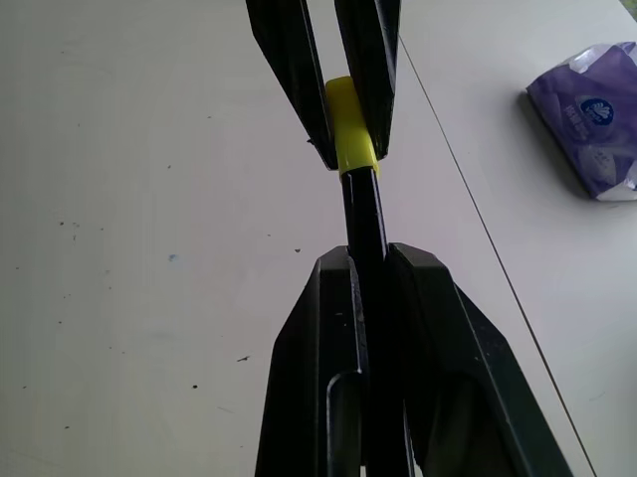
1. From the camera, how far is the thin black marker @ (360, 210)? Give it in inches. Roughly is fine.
4
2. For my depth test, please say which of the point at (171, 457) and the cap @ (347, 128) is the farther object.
point at (171, 457)
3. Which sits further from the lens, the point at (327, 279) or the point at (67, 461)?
point at (67, 461)
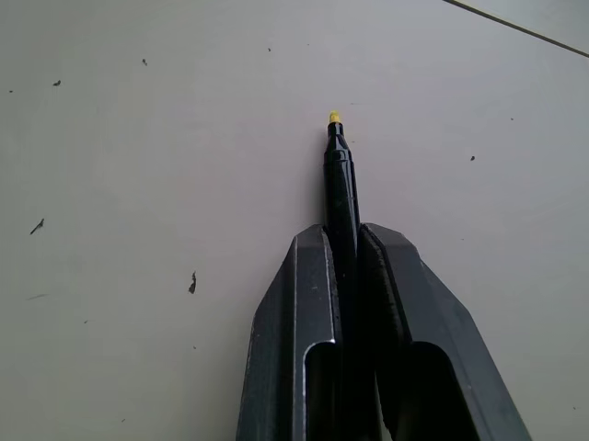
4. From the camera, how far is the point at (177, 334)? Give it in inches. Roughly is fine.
4
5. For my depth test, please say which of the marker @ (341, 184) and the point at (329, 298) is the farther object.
marker @ (341, 184)
